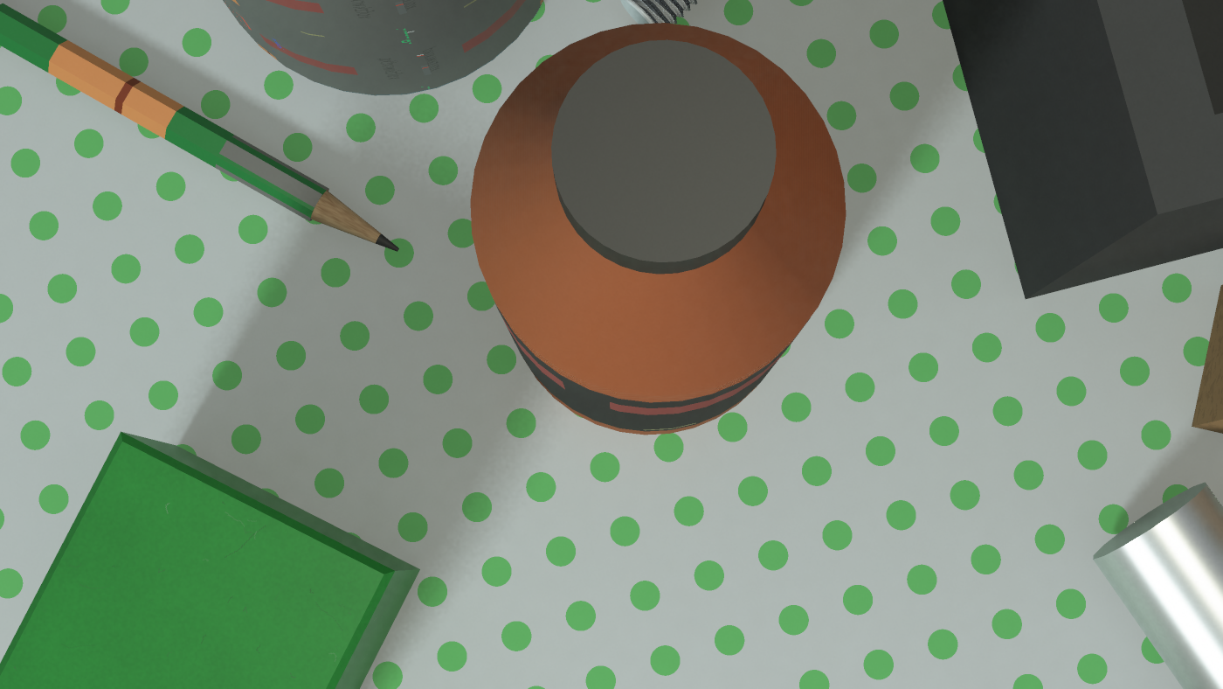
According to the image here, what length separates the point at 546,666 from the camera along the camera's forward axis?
1.563ft

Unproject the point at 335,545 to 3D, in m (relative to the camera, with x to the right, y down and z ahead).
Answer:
(-0.050, 0.036, 0.424)

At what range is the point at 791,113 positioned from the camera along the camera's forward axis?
13.98 inches

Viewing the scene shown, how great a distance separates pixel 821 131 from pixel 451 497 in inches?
5.81

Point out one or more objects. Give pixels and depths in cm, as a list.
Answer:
- bottle [656,223]: 31.3 cm

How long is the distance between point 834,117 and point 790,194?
0.145 m

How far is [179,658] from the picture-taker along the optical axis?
1.382ft

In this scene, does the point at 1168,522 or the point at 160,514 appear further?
the point at 1168,522

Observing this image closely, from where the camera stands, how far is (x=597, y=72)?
31.5 centimetres

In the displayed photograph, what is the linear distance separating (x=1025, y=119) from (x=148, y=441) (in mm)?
174

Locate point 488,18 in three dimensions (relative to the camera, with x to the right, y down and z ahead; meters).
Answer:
(-0.023, -0.062, 0.450)

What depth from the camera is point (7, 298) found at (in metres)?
0.484

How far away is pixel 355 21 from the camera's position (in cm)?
41.6

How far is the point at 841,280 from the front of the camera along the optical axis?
0.483 meters

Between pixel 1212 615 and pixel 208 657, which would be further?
pixel 1212 615

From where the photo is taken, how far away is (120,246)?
1.589 ft

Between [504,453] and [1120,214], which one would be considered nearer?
[1120,214]
